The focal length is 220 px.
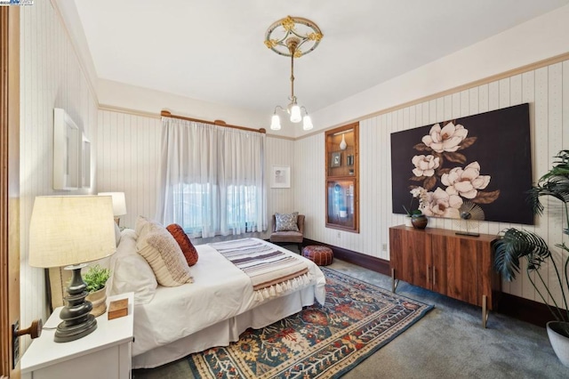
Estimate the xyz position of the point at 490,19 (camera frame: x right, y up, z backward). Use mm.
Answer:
(2019, 1670, -2170)

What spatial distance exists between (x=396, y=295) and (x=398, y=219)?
1.07 metres

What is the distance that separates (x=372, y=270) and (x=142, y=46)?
14.4 feet

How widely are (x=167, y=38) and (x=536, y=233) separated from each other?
4.29 meters

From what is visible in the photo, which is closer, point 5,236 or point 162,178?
point 5,236

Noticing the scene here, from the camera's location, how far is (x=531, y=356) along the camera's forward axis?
177 centimetres

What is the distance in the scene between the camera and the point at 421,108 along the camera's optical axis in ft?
9.98

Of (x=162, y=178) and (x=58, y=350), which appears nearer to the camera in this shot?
(x=58, y=350)

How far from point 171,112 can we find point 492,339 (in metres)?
4.95

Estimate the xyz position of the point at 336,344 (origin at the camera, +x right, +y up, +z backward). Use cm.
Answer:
(45, -134, -191)

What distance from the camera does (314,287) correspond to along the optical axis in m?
2.47

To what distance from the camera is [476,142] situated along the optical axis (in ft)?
8.41

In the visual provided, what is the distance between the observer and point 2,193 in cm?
60

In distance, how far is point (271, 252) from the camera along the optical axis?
107 inches

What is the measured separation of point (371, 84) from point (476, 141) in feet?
5.49

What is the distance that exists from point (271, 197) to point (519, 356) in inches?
156

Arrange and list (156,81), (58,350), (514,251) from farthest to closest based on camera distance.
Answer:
(156,81) > (514,251) > (58,350)

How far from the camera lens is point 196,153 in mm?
3908

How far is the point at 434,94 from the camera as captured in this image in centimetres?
290

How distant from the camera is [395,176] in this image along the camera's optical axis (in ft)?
10.8

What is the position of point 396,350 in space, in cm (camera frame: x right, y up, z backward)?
(94, -135, -185)

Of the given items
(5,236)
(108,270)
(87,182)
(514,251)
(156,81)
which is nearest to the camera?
(5,236)

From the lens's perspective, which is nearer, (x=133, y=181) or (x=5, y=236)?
(x=5, y=236)
